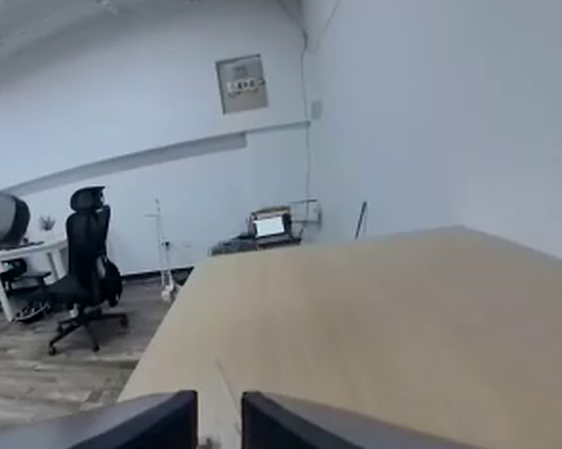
Does the camera see the spot at pixel (383, 63) from a shorter distance than the spot at pixel (220, 409)? Answer yes or no.
Answer: No.
Guess how far the spot at pixel (286, 233) is from the lens. I need it in meters.
Answer: 2.74 m.
Would you say the spot at pixel (362, 204) or the spot at pixel (265, 48) is farther from the camera?
Answer: The spot at pixel (265, 48).
Give the depth of the spot at pixel (42, 185) relative to the camera. I need it in meters.
Answer: 2.69 m.
How far back from the lens is the spot at pixel (14, 155) (meters)?
Answer: 2.51 m.
